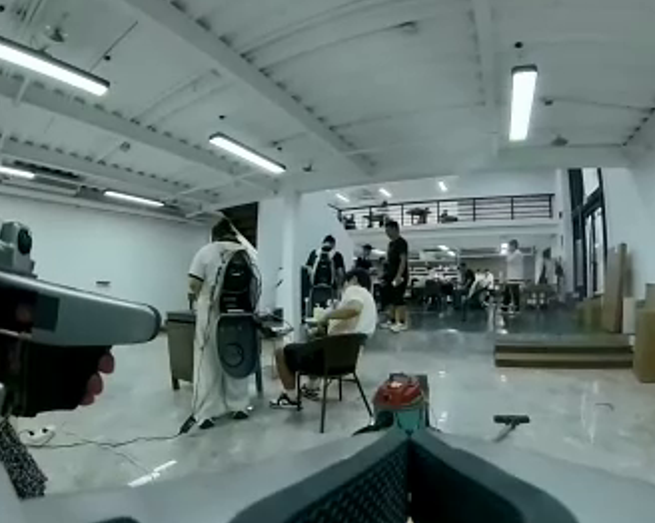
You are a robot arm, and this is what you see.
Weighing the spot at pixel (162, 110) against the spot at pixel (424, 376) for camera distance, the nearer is the spot at pixel (424, 376).
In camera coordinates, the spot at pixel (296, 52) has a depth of 2.29 m.
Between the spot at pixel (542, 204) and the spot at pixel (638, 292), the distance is 2.37 m.
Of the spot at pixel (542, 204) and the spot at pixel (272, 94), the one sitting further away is the spot at pixel (542, 204).
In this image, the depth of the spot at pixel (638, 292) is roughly 2.56 m.
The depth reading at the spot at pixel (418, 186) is 5.23 m.
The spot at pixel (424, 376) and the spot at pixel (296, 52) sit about 2.65 m from each other.
